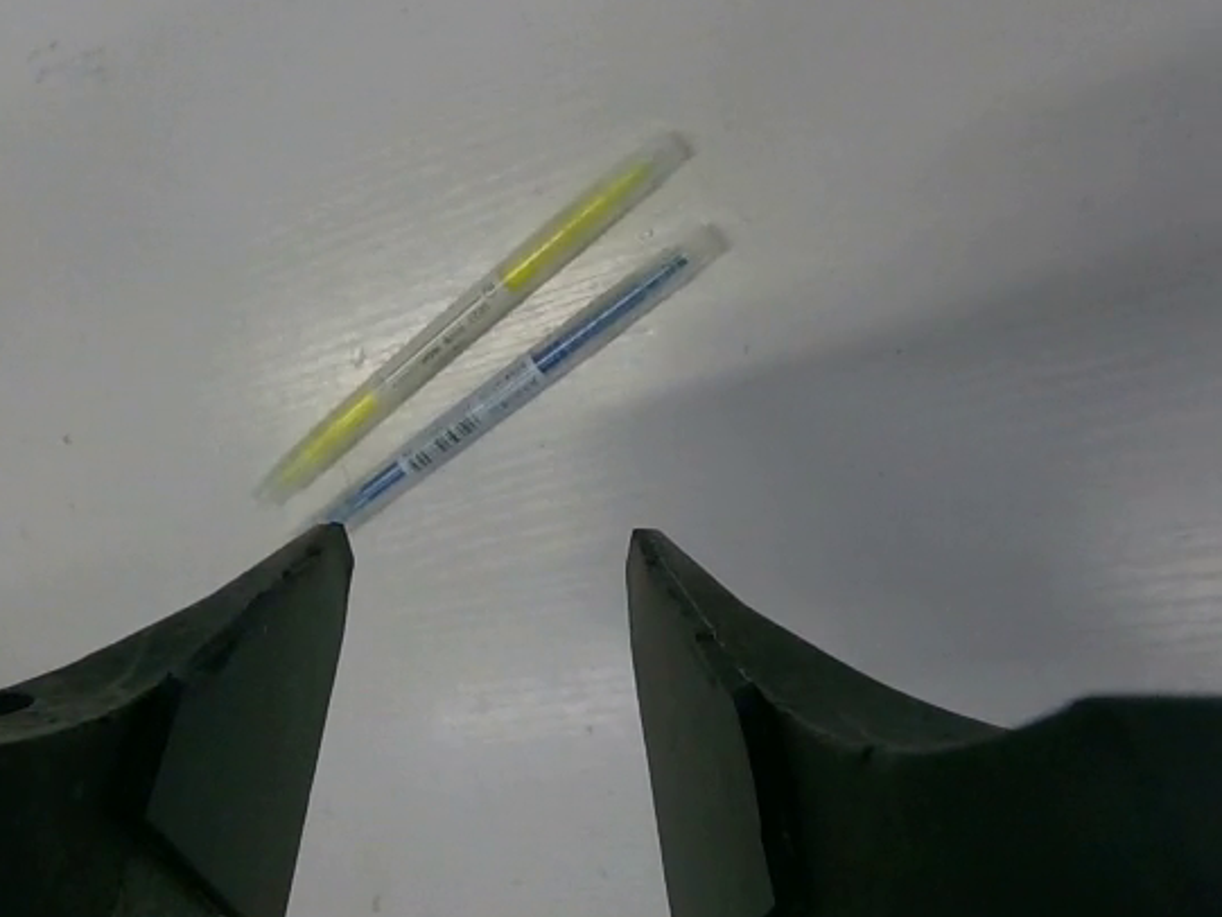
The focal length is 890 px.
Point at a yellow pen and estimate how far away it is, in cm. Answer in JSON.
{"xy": [638, 175], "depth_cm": 21.4}
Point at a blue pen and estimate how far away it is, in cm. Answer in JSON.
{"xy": [676, 265], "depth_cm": 21.6}
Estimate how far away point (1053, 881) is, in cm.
3.8
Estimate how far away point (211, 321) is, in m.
0.260
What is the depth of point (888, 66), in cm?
19.7
